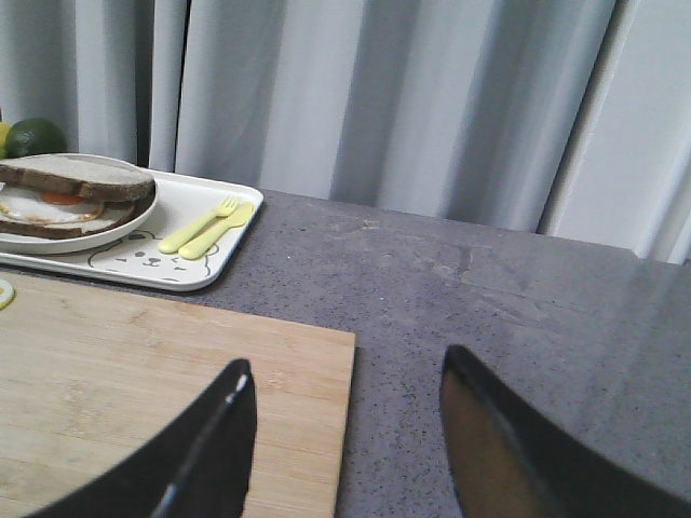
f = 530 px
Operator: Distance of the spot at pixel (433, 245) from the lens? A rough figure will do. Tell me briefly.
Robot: The distance between the lens and the spot at pixel (433, 245) is 67 cm.
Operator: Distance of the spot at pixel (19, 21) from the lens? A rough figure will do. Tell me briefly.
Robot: The distance between the lens and the spot at pixel (19, 21) is 70 cm.
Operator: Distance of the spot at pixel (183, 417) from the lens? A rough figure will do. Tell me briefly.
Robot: The distance between the lens and the spot at pixel (183, 417) is 9 cm.
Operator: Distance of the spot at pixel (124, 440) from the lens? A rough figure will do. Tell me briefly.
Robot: The distance between the lens and the spot at pixel (124, 440) is 32 cm.
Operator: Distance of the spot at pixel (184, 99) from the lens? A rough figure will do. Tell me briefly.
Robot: The distance between the lens and the spot at pixel (184, 99) is 72 cm.
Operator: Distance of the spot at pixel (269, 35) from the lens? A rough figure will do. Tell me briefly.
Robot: The distance between the lens and the spot at pixel (269, 35) is 72 cm.
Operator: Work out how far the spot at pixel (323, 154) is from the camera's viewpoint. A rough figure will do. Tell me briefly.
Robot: Looking through the camera, the spot at pixel (323, 154) is about 75 cm away.
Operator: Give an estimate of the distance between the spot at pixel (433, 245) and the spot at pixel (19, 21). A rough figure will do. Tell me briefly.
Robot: Straight-line distance, the spot at pixel (433, 245) to the spot at pixel (19, 21): 61 cm.
